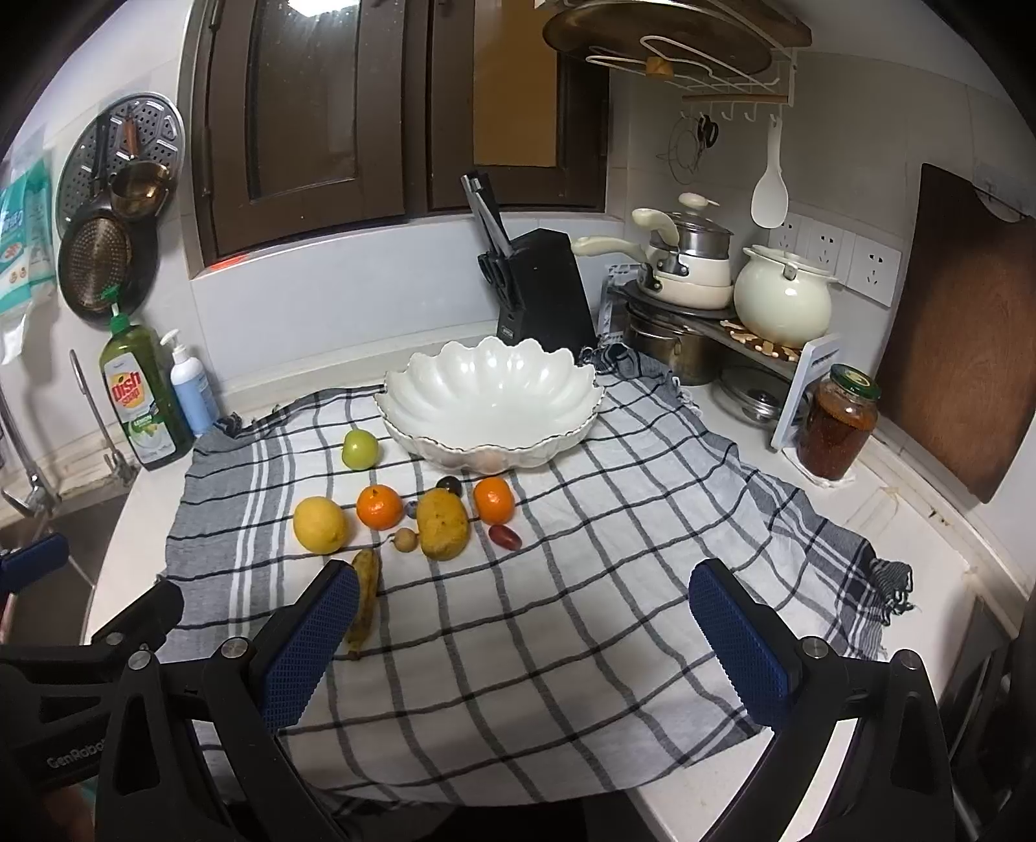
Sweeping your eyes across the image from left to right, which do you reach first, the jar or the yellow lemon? the yellow lemon
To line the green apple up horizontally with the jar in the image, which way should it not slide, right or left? left
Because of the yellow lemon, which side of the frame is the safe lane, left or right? right
